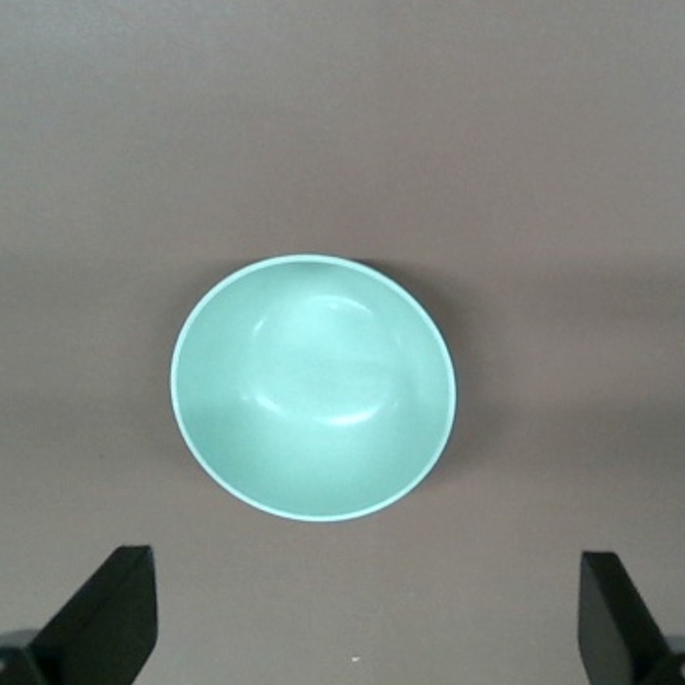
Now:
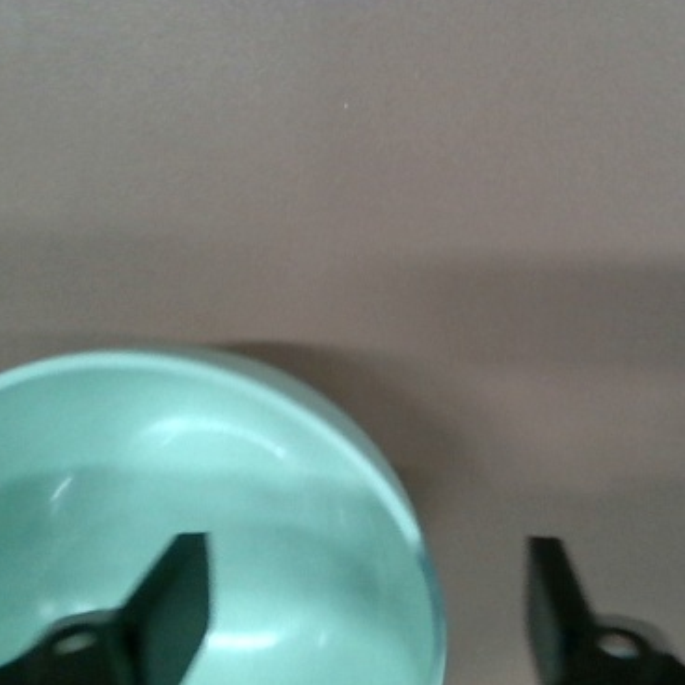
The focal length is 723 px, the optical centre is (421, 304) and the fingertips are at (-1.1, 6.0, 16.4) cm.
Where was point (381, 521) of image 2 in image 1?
[428, 346]
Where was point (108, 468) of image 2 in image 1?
[279, 321]
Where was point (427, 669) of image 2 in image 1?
[444, 420]
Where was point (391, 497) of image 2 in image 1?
[437, 334]
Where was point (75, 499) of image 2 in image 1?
[264, 338]
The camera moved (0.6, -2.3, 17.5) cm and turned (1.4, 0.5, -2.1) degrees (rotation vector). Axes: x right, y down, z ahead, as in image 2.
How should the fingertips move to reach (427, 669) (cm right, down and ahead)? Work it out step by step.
Match in image 1: (444, 420)
Lens distortion: small
With the camera's turn undone = (444, 420) rotated by (-1.4, -0.5, 2.1) degrees = (433, 439)
Shift in y = 439 - 669 = -230 px
Pixels from centre = 439 - 304 = 135 px
Depth = (focal length * move down - pixels from centre * move ahead) / shift = (723 * (-2.3) - 135 * 17.5) / (-230) = (-1662.9 - 2362.5) / (-230) = -4025.4 / (-230) = 17.5 cm
Right of the camera = (x - centre x) * depth / focal length = (427 - 421) * 17.5 / 723 = 0.1 cm
Down from the camera = (y - centre y) * depth / focal length = (669 - 304) * 17.5 / 723 = 8.8 cm
Offset = (right, down, depth) - fingertips = (0.1, 8.8, 17.5) - (-1.1, 6.0, 16.4) = (1.2, 2.8, 1.1) cm
Between the fingers? no
